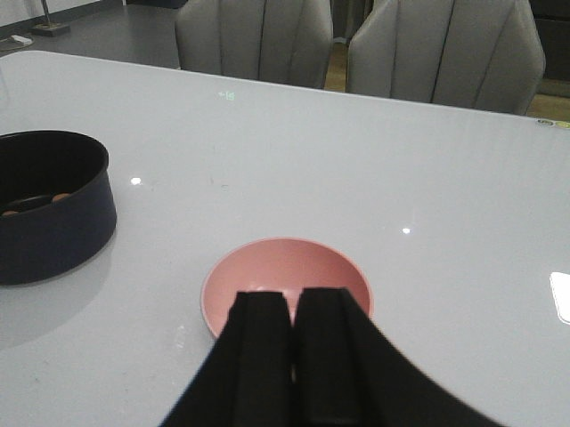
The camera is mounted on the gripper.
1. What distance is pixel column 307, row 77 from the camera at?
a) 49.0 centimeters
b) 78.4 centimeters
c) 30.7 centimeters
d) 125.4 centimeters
d
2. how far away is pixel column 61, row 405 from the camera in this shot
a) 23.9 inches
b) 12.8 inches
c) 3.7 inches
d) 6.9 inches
b
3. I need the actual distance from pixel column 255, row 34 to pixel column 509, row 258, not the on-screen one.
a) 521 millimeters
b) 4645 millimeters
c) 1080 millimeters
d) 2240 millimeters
c
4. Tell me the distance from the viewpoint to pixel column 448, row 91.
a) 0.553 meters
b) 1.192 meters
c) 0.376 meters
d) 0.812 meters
b
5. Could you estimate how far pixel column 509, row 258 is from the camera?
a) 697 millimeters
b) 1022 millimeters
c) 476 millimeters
c
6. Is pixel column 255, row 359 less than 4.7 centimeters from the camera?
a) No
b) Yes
a
